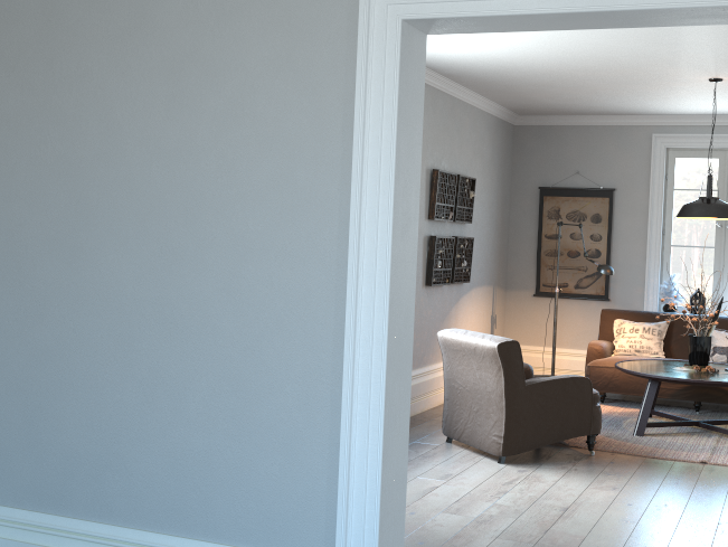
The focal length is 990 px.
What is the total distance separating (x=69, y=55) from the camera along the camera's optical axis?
11.7 feet

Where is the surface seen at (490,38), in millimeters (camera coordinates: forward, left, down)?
(6451, -829, -1541)

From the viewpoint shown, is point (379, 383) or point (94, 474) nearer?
point (379, 383)

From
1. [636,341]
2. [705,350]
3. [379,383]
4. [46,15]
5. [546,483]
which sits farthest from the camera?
[636,341]

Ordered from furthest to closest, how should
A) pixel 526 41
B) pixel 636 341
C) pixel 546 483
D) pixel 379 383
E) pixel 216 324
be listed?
pixel 636 341, pixel 526 41, pixel 546 483, pixel 216 324, pixel 379 383

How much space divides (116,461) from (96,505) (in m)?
0.18

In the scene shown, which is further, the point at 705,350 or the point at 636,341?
the point at 636,341

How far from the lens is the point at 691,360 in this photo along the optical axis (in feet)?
24.8

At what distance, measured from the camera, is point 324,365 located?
10.4 ft

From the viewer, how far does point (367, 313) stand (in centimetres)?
309

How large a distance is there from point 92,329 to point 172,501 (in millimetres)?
666

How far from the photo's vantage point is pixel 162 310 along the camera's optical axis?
3.42 meters

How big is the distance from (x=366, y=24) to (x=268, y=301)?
0.94m

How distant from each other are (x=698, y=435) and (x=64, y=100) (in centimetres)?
557

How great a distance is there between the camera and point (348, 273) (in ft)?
10.1

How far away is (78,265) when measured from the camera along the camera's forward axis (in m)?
3.56

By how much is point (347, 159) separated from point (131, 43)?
36.5 inches

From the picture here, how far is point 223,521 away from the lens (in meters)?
3.34

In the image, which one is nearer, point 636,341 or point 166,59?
point 166,59

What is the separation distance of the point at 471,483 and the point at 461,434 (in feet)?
3.14

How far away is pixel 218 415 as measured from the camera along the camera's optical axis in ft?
11.0

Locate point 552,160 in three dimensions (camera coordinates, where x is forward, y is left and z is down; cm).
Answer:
(1013, -195, -117)

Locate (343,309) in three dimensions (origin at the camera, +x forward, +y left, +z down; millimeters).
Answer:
(3145, 63, 113)
